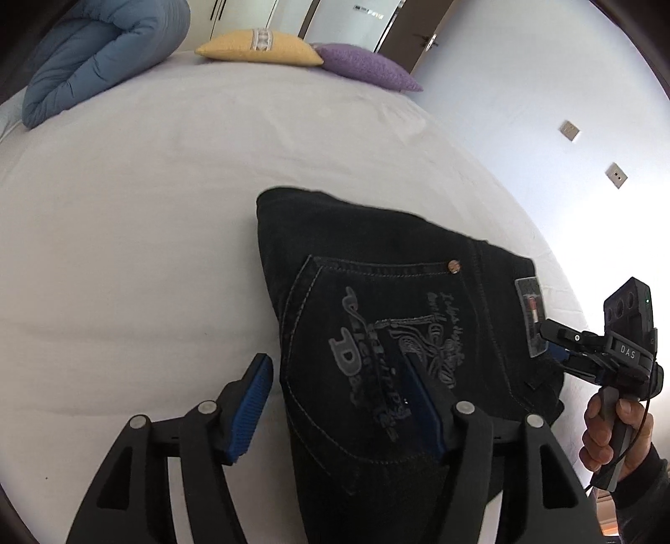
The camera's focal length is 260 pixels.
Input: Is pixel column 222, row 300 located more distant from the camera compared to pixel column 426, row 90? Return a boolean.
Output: false
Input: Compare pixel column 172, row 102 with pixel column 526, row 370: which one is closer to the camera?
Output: pixel column 526, row 370
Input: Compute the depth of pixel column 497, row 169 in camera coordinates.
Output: roughly 123.0 centimetres
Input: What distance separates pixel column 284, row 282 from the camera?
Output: roughly 13.7 centimetres
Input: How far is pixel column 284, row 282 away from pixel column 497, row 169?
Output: roughly 167.3 centimetres
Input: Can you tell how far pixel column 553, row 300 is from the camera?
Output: roughly 28.0 centimetres
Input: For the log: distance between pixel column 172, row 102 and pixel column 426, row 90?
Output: roughly 221.1 centimetres
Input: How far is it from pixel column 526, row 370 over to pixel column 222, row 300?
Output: roughly 25.3 centimetres
